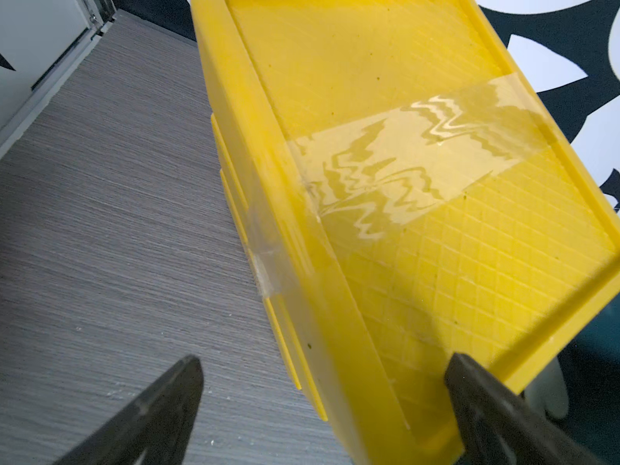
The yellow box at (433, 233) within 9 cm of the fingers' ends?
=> yes
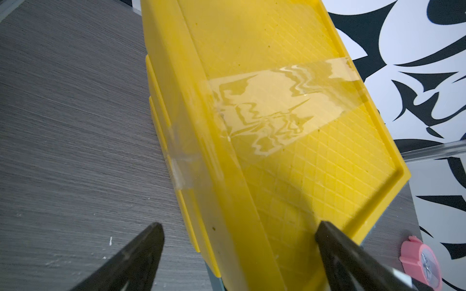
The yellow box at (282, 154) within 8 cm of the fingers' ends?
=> yes
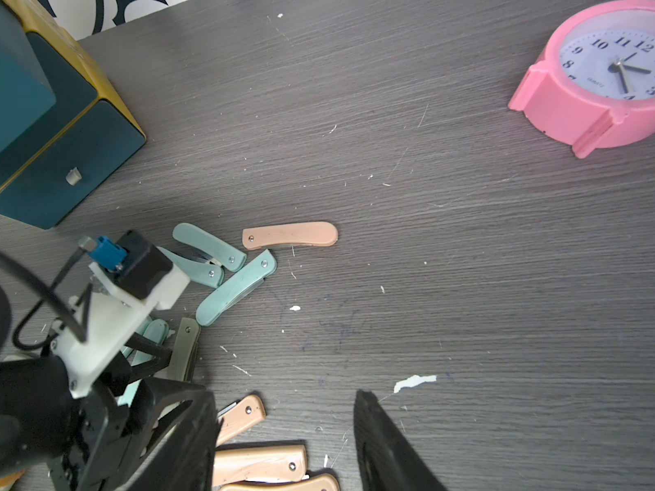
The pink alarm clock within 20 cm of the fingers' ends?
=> no
